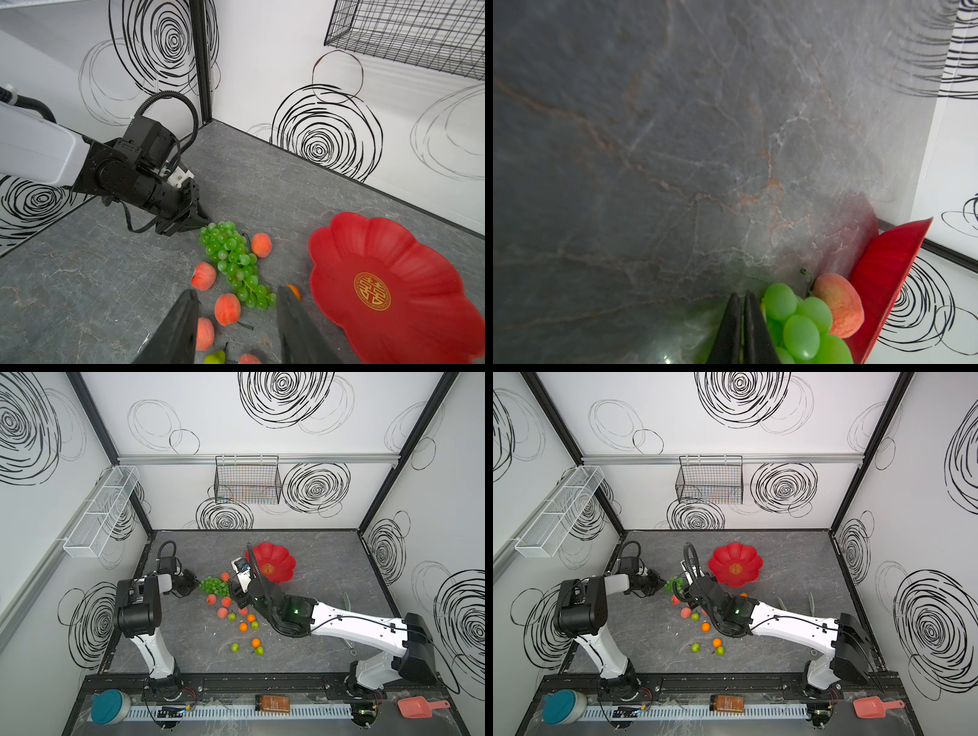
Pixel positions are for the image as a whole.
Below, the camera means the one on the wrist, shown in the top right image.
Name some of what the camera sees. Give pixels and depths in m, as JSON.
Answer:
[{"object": "table among peaches", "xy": [840, 303], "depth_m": 0.153}]

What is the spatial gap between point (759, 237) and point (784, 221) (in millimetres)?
20

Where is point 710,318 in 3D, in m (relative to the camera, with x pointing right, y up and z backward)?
(-0.012, -0.061, -0.097)

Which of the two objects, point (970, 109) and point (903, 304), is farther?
point (903, 304)

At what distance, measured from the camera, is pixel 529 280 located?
48 millimetres

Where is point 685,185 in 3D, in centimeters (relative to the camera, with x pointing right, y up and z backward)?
(-1.6, -0.1, -6.6)

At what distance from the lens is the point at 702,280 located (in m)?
0.085

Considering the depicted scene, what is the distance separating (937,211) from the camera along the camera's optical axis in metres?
0.557

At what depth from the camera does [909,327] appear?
0.650m

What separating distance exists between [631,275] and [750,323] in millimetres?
43

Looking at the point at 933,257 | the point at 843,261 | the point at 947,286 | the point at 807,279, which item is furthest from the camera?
the point at 933,257

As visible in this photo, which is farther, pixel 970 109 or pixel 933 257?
pixel 933 257

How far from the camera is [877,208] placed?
25.9 centimetres

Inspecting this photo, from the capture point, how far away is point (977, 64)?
0.894ft

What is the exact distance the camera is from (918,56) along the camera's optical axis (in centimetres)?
17.5

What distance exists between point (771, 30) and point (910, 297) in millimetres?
959

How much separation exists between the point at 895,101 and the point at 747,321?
203mm

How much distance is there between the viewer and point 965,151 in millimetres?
378
